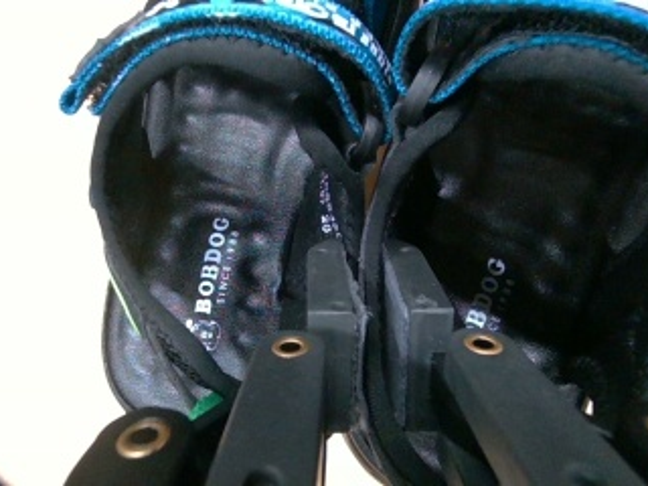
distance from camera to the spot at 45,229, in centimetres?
Roughly 24.4 centimetres.
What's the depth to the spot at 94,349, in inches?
Approximately 9.0 inches.
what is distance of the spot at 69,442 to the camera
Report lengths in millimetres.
Roughly 224 millimetres.
